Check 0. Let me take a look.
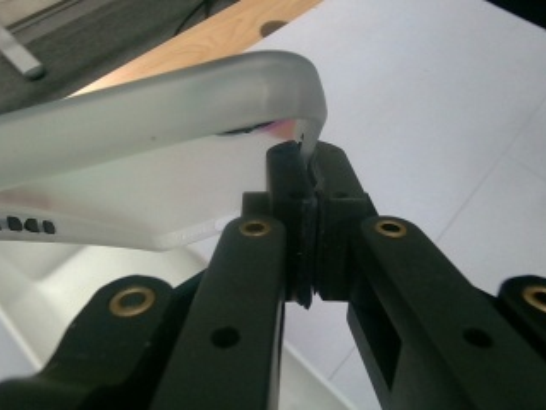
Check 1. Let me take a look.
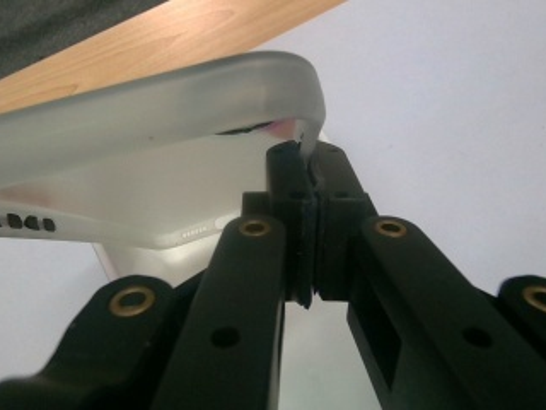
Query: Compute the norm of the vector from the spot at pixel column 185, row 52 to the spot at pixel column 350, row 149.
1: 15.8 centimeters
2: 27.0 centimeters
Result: 1: 15.8 centimeters
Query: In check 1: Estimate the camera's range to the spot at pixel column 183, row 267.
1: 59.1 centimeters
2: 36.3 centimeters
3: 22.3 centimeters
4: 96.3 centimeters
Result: 3: 22.3 centimeters
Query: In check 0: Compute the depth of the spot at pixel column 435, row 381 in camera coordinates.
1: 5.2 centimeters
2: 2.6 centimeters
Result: 1: 5.2 centimeters
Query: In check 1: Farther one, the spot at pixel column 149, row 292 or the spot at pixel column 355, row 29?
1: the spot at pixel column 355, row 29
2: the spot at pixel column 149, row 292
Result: 1: the spot at pixel column 355, row 29
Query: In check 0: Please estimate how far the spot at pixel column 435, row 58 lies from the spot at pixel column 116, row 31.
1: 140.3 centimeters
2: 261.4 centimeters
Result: 1: 140.3 centimeters
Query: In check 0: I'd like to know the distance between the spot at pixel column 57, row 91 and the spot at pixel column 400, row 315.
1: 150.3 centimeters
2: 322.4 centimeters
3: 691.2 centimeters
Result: 1: 150.3 centimeters
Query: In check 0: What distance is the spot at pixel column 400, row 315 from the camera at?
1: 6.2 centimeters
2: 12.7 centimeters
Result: 1: 6.2 centimeters
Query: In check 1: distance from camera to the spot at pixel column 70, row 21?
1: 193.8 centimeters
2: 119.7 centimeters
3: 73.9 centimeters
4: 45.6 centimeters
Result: 2: 119.7 centimeters
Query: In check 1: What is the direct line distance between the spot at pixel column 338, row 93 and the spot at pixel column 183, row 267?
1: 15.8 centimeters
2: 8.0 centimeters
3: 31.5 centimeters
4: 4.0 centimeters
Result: 1: 15.8 centimeters
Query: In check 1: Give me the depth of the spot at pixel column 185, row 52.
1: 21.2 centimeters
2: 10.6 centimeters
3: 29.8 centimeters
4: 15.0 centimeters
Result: 3: 29.8 centimeters
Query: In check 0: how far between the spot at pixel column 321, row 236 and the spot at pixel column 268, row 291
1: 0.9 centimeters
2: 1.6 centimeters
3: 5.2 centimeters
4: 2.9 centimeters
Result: 4: 2.9 centimeters
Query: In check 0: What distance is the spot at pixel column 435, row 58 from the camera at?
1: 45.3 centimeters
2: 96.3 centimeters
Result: 1: 45.3 centimeters
